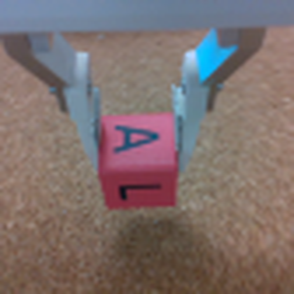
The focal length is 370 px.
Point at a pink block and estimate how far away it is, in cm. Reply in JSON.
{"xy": [138, 162], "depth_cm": 17.2}
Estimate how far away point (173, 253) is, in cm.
21.0
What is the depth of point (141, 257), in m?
0.211
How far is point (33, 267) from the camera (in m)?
0.213
